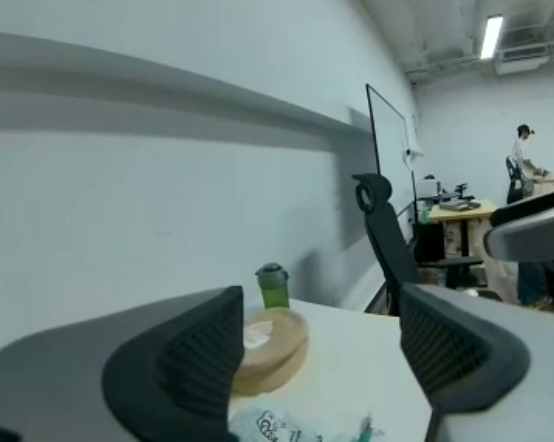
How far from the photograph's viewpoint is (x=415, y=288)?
85mm

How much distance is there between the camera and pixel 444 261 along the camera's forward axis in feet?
3.58

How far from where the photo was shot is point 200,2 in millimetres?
506

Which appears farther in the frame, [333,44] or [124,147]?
[333,44]

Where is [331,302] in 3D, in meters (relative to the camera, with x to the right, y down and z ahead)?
(0.312, 0.492, 1.363)

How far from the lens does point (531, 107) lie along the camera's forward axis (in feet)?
7.26

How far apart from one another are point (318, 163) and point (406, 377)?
3.613ft

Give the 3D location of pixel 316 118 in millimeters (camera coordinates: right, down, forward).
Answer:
(189, -516, 1082)

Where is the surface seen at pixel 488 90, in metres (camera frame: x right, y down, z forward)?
(3.678, -2.186, 2.621)

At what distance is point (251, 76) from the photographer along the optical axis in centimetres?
68.5

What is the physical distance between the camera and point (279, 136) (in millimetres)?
1025

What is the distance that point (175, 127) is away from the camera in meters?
0.67

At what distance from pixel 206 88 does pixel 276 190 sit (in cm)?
50.9

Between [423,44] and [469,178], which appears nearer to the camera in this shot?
[423,44]

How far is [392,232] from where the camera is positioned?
3.084 feet

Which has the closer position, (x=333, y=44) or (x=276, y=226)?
(x=276, y=226)

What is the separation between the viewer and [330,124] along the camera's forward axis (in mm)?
1219

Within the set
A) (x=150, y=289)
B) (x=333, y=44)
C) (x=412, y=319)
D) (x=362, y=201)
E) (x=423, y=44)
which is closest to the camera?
(x=412, y=319)

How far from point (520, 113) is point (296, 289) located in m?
4.70

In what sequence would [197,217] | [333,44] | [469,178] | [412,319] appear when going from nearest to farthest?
[412,319]
[197,217]
[333,44]
[469,178]

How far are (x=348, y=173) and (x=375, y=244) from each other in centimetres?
93.1

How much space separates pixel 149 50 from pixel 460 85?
15.708 ft

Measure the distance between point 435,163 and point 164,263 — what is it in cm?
445.2
